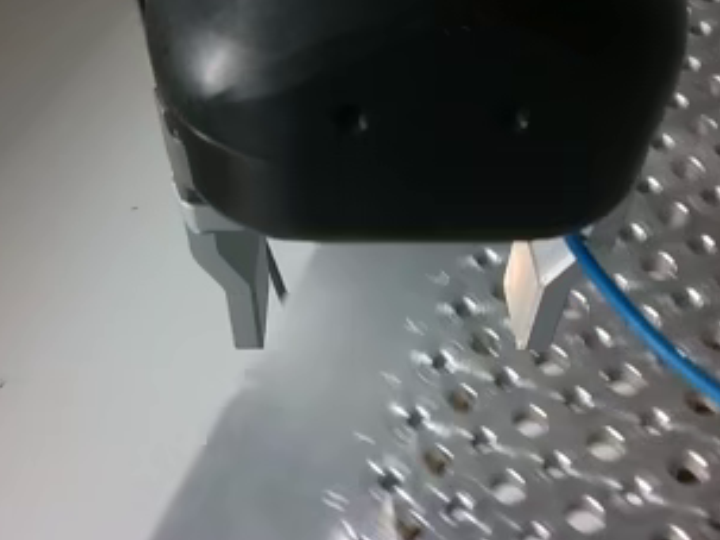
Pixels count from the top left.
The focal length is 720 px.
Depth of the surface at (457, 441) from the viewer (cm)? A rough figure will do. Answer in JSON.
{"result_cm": 20}
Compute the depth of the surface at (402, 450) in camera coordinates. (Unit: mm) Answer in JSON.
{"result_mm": 207}
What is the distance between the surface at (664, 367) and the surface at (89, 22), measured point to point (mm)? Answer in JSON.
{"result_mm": 2034}
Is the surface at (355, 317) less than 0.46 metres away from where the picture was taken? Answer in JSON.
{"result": true}
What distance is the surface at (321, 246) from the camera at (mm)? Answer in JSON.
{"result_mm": 263}
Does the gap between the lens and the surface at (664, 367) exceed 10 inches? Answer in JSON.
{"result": false}
